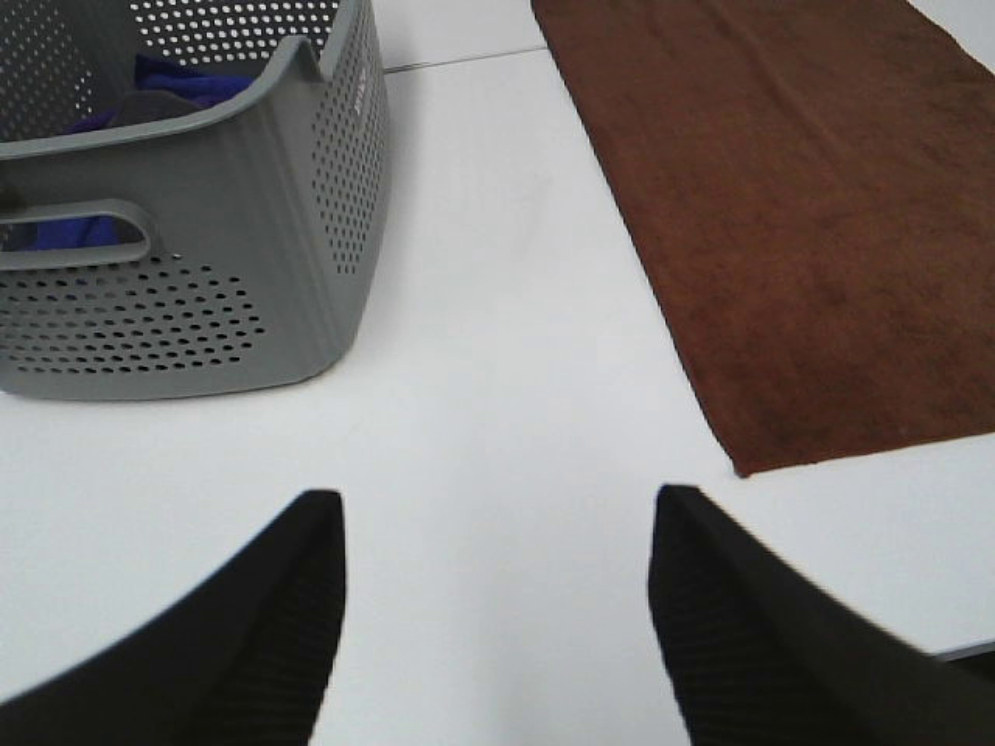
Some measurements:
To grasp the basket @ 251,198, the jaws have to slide left.
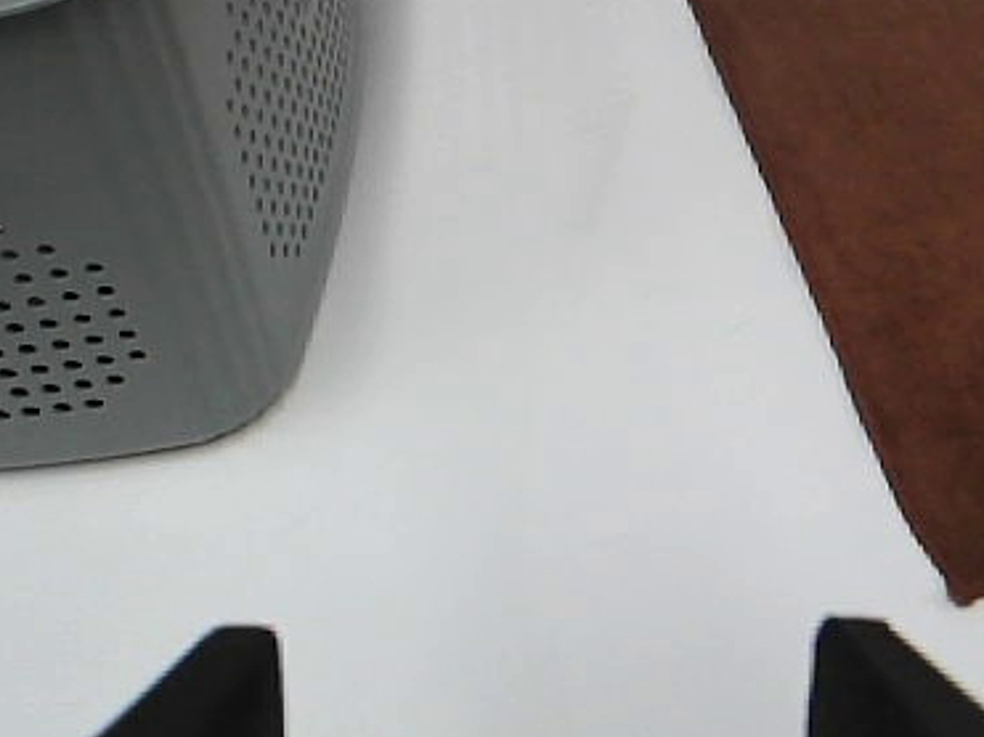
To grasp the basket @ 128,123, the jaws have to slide left.
